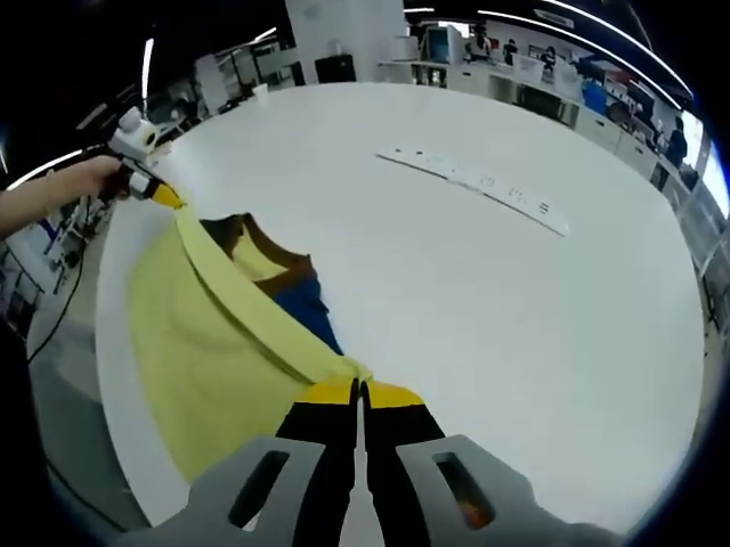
[request] I want to know how far pixel (557,246) is from the round white table located at (513,319).
[reply] 11.5 cm
[request] Is the brown collar located at (260,242) at a shallower depth than the round white table located at (513,319)? Return a boolean.
[reply] False
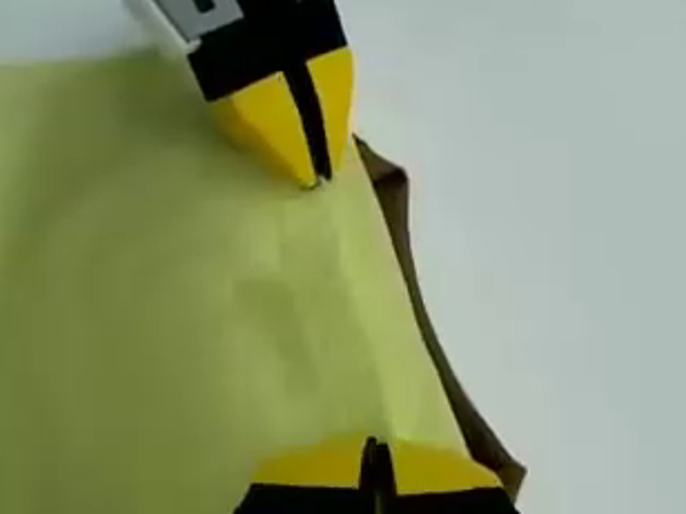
[request] I want to know how far the brown strip located at (475,428) is from the garment located at (99,366).
[reply] 11.6 cm
[request] Is the brown strip located at (475,428) at a shallower depth than pixel (479,141)? Return a boolean.
[reply] True
